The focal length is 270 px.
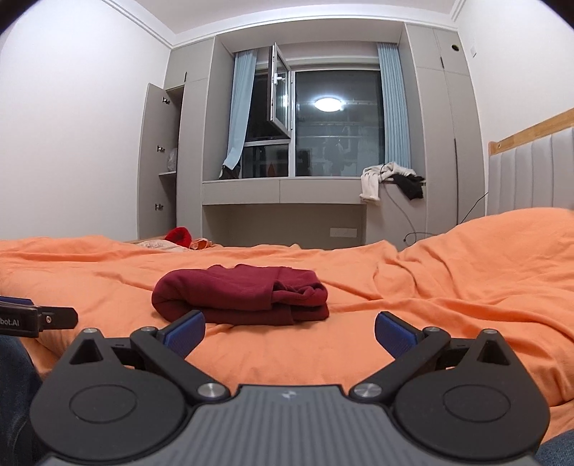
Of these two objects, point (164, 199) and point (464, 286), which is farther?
point (164, 199)

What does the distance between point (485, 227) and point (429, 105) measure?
1.745m

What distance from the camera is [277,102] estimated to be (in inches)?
88.51

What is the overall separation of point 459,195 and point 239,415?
2243 mm

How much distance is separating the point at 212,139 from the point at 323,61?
151.9 centimetres

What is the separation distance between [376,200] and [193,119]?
1.782 m

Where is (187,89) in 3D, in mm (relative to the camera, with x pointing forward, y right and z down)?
(2117, -1021, -1590)

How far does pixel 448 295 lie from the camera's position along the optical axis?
1.512 feet

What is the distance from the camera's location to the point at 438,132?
1.752 meters

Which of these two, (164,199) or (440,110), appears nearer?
(440,110)

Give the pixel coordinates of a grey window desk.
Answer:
(283,192)

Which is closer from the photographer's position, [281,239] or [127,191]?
[127,191]

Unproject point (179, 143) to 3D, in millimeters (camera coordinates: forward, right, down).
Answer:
(2193, -1048, -1010)

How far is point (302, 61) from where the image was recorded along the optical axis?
7.945 feet

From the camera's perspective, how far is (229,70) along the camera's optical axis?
2.373m

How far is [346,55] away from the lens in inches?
92.43

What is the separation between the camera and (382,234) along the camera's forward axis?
195.3 centimetres

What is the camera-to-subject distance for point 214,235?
243.2 centimetres
